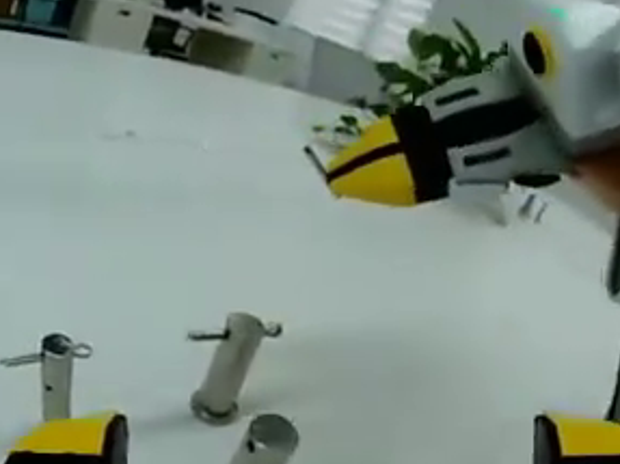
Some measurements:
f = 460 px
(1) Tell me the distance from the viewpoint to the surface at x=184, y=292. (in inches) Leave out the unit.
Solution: 12.6
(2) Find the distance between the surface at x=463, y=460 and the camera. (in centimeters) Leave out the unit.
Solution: 27.0
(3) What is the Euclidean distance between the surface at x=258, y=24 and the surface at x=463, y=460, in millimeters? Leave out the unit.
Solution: 3876
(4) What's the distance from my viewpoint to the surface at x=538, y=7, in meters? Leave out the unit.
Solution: 0.178
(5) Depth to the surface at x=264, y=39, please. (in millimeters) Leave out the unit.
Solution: 3424
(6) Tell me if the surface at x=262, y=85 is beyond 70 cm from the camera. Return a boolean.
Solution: True
